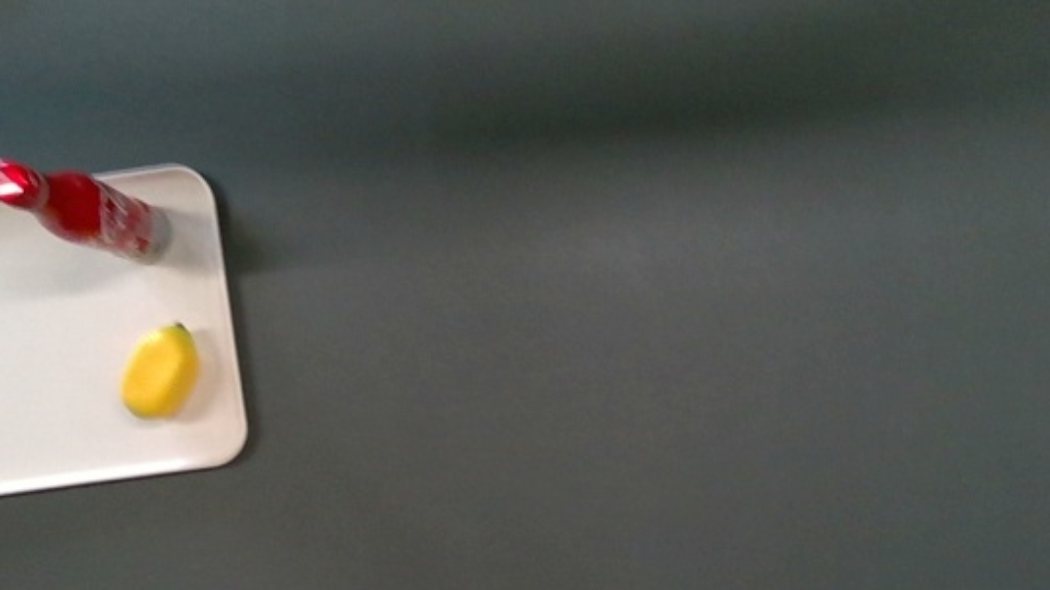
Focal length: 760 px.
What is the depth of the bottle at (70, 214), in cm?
54.4
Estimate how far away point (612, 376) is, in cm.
68.5
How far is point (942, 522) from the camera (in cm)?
69.5
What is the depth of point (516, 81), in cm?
67.5
